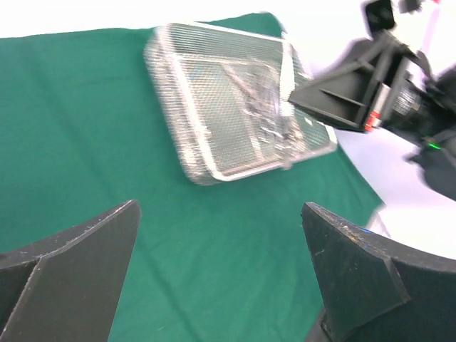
| gripper approach offset of the green cloth located at (221, 271) | 0.071m |
